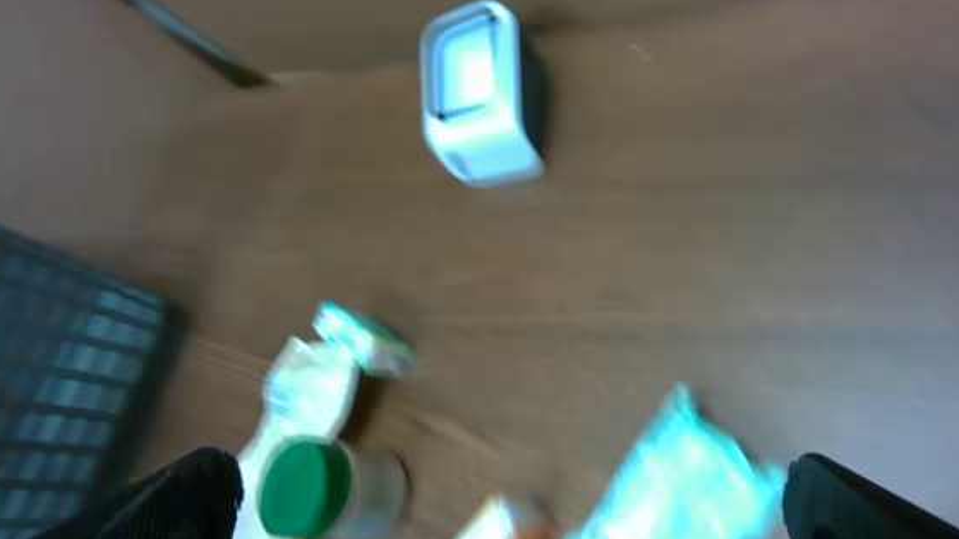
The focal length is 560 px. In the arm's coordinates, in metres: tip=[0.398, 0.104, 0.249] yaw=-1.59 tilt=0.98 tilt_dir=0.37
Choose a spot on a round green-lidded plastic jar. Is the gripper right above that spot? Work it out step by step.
Round green-lidded plastic jar: pixel (333, 490)
Where the gripper would land: (750, 523)
Offset right in the picture ≈ -0.246 m
Offset up in the picture ≈ 0.019 m
Picture right, in the arm's axes = (cos(yaw), sin(yaw)) = (cos(-1.59), sin(-1.59)) = (-0.019, -1.000)
Picture up, in the arm's axes = (-sin(yaw), cos(yaw)) = (1.000, -0.019)
Move = offset right * picture right + offset up * picture up = -0.246 * (-0.019, -1.000) + 0.019 * (1.000, -0.019) = (0.024, 0.246) m
Target = tip + move = (0.398, 0.104) + (0.024, 0.246) = (0.422, 0.350) m
Length of the move = sqrt(0.024^2 + 0.246^2) = 0.247 m
Lined up (within 0.02 m)? 0.247 >= 0.02, so no
